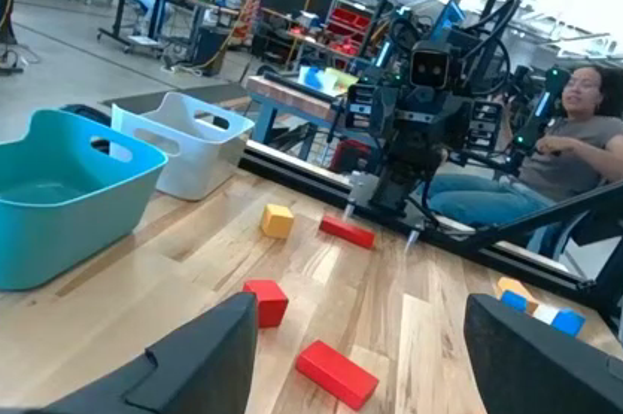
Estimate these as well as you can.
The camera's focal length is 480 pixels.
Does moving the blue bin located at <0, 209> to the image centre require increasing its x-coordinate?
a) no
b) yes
b)
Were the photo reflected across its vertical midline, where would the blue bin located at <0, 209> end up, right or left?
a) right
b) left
a)
